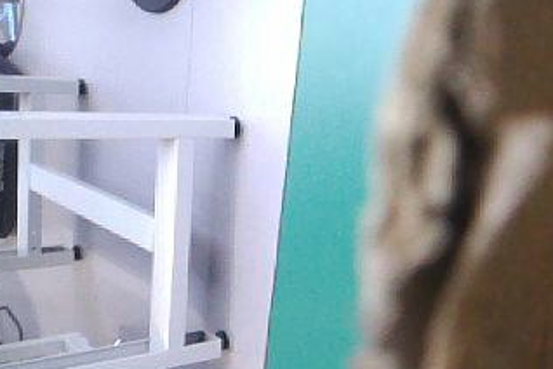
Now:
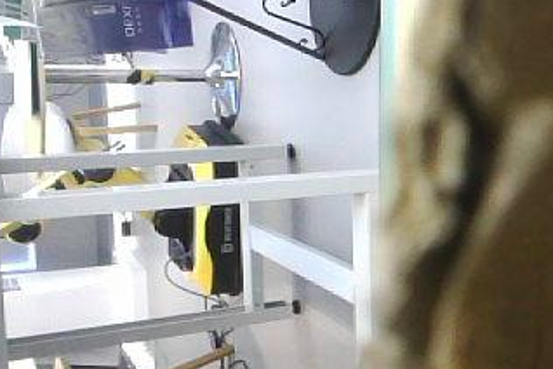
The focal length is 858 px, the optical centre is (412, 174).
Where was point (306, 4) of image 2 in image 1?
out of view
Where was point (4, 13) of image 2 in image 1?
out of view
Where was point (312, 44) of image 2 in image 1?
out of view
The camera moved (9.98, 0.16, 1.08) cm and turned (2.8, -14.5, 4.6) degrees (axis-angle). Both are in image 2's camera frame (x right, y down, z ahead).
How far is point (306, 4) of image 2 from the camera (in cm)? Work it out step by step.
In image 1: out of view, so can't triangulate
Estimated depth ≈ 368.4 cm
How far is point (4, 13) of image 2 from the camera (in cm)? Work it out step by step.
In image 1: out of view, so can't triangulate
Estimated depth ≈ 316.5 cm
